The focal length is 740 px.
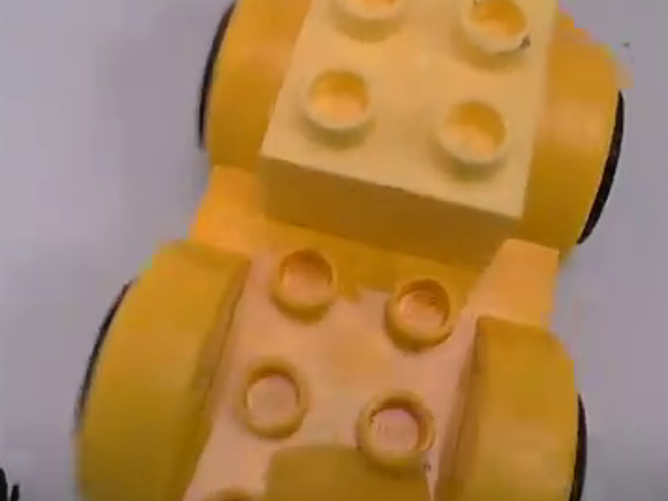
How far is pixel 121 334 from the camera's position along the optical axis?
0.279ft

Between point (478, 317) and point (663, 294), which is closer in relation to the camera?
point (478, 317)

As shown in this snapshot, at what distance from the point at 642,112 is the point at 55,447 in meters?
0.115

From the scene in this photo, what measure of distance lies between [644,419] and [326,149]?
0.068 meters

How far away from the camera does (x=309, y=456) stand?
89 millimetres

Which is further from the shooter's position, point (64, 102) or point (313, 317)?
point (64, 102)

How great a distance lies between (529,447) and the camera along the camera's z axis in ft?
0.272

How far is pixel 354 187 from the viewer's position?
0.088 meters

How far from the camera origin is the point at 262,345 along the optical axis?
0.093m

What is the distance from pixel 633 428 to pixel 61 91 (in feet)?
0.366

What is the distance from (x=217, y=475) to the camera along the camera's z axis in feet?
0.289

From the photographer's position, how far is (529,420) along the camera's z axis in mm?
84

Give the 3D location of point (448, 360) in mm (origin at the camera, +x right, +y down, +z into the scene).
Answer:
(15, 14, 95)

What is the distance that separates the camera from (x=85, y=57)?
0.133 m

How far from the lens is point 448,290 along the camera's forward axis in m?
0.096

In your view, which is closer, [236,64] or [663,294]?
[236,64]

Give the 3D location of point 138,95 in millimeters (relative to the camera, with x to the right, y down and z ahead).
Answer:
(-35, -28, 131)

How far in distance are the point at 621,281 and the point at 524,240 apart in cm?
3.0

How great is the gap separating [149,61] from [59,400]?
61 mm

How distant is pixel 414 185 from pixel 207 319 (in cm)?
2.9

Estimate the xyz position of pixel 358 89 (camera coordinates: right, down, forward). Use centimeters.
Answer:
(0.3, -2.0, 8.9)
